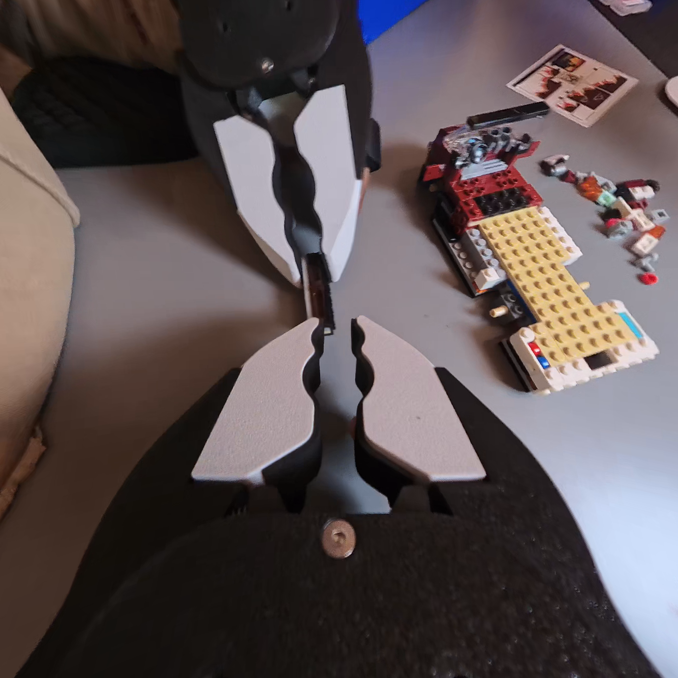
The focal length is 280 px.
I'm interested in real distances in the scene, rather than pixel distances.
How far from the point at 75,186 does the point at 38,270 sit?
103 millimetres

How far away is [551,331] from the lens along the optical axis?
6.04 inches

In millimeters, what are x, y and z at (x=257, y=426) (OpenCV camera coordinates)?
(-21, 23, 75)

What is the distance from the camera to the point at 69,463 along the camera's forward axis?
148 millimetres

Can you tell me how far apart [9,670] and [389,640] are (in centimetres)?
19.1

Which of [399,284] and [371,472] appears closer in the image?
[371,472]

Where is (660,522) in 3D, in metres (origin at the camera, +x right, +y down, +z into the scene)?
(0.154, 0.088, 0.136)

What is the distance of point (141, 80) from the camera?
0.776 feet

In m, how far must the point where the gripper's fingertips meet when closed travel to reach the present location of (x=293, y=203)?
0.12

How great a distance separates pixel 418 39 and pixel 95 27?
0.29 metres

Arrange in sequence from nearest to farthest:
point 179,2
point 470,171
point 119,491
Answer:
point 119,491, point 179,2, point 470,171

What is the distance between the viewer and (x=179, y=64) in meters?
0.14

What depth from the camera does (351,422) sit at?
155 mm

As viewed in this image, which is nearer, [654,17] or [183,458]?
[183,458]

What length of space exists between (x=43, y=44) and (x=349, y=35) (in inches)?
11.92

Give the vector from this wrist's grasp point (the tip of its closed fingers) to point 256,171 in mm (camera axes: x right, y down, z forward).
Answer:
(-43, -80, 5)

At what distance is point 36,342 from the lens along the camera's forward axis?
0.15 meters

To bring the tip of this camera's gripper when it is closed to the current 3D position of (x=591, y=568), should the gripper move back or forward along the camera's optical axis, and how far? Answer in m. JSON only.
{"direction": "back", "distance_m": 0.095}

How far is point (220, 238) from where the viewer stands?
0.662 ft

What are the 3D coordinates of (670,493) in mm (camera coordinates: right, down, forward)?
(164, 76, 141)

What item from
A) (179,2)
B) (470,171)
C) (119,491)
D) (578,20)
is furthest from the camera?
(578,20)

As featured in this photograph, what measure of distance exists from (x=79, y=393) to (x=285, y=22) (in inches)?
8.42

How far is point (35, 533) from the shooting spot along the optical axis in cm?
13.7

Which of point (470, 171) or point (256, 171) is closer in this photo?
point (256, 171)

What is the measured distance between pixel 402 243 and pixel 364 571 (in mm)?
191

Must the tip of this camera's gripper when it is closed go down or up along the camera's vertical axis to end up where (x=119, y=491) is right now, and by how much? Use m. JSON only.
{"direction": "down", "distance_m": 0.041}

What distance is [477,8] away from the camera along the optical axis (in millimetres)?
319
